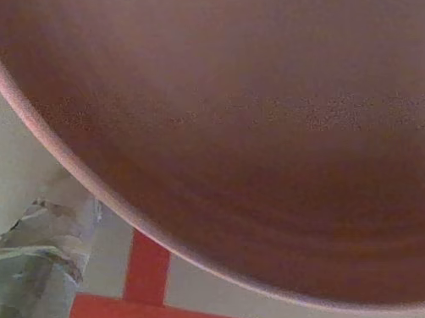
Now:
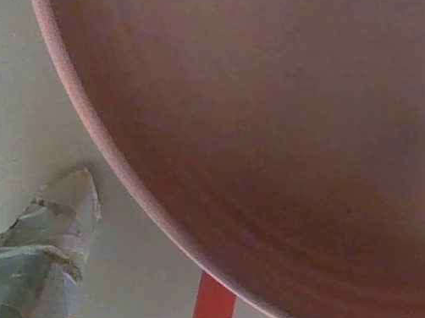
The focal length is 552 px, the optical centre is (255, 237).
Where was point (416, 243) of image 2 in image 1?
[350, 184]
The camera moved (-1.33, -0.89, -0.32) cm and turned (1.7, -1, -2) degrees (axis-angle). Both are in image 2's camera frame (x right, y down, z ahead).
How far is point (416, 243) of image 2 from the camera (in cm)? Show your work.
In image 1: (350, 184)
Lens distortion: small
Corrected for the turn = (350, 184) rotated by (-1.7, 1, 2) degrees = (361, 204)
Disparity in x = 361 - 416 = -55 px
Pixels from centre = 361 - 255 = 106 px
Depth = (focal length × move right - pixels from centre × move ahead) / disparity = (552 × (-1.33) - 106 × (-0.32)) / (-55) = (-734.16 - (-33.92)) / (-55) = -700.24 / (-55) = 12.7 cm
